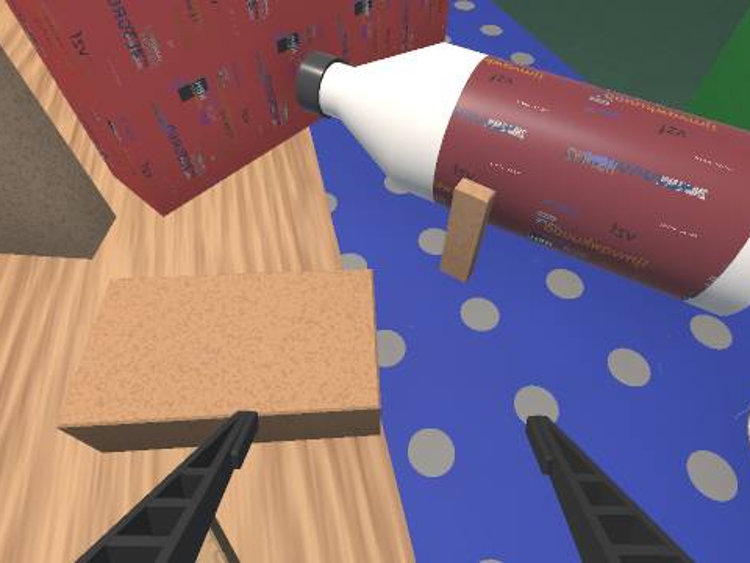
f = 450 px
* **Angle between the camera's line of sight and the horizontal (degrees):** 54
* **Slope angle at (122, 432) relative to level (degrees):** 90
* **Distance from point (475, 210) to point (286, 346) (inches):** 3
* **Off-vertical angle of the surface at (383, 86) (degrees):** 45
